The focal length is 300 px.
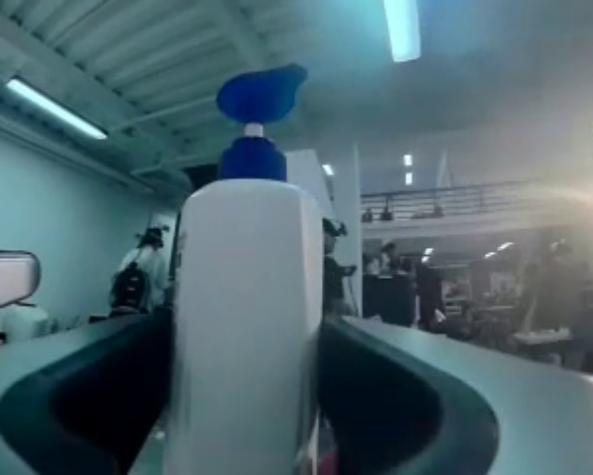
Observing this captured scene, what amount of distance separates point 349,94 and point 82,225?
3931 mm

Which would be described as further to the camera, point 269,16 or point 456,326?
point 456,326

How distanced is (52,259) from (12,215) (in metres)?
0.80

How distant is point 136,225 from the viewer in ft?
15.27

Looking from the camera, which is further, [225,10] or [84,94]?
[84,94]

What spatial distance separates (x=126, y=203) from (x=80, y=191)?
0.87 m

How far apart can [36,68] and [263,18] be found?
91.17 inches

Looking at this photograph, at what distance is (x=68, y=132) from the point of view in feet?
10.25

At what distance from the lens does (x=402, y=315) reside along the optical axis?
108.79 inches

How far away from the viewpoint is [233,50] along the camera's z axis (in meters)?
2.00

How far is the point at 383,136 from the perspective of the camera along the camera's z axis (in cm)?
274.9

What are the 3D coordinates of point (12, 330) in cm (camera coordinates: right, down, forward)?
(-313.1, 126.8, 256.7)

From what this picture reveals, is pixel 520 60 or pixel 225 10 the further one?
pixel 520 60

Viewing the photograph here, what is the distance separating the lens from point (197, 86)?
2.43 metres

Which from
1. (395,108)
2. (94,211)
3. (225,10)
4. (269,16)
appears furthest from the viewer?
(94,211)

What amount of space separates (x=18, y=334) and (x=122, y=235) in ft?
7.25

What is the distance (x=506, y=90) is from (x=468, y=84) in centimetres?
42.7

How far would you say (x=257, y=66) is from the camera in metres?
1.94

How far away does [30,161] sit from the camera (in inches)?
111.10

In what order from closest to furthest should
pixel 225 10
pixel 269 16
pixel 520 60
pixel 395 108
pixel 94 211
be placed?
pixel 225 10 → pixel 269 16 → pixel 520 60 → pixel 395 108 → pixel 94 211

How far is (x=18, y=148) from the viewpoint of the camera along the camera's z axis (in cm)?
264.5

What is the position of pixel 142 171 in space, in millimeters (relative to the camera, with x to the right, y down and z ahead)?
(-2139, -857, 3738)

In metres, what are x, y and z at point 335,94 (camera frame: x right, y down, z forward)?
(0.392, -1.311, 2.579)
